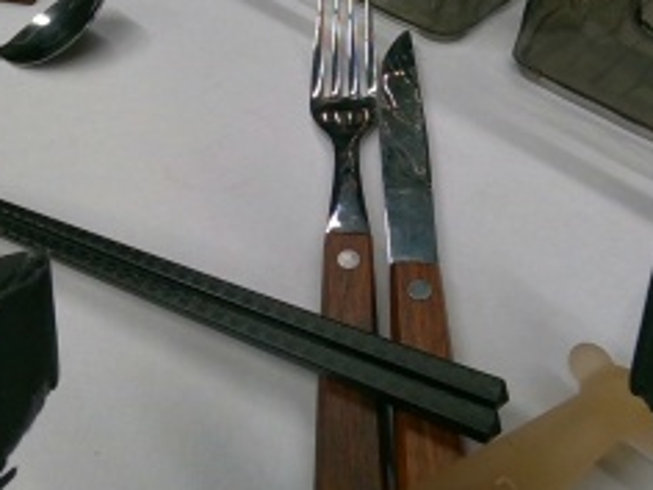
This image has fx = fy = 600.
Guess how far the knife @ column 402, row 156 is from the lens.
About 186mm from the camera.
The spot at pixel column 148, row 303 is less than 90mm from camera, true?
nope
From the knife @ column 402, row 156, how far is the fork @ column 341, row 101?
Somewhere around 34mm.
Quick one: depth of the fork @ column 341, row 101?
The fork @ column 341, row 101 sits about 205mm away.
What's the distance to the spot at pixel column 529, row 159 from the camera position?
Estimated at 191mm.
